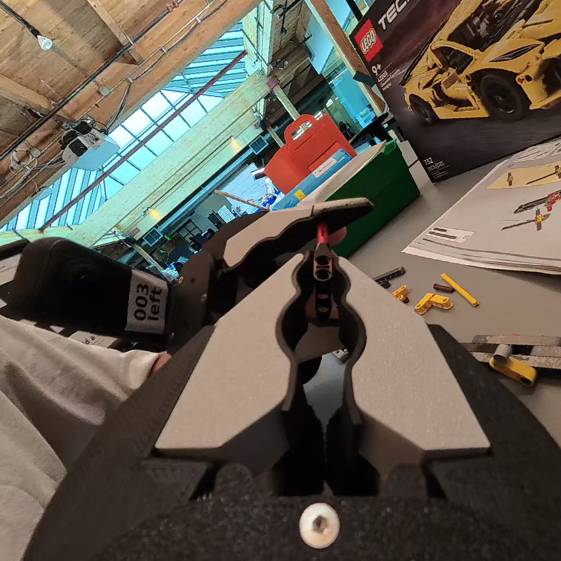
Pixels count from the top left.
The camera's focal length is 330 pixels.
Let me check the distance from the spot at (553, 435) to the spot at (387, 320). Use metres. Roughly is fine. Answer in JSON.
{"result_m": 0.12}
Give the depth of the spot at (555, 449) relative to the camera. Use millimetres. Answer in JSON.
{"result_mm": 55}
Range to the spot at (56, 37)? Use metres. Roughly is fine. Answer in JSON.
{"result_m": 3.97}
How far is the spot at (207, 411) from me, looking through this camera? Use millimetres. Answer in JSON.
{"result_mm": 73}
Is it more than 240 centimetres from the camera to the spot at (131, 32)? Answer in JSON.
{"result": true}
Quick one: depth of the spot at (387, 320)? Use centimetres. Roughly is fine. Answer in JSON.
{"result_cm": 9}
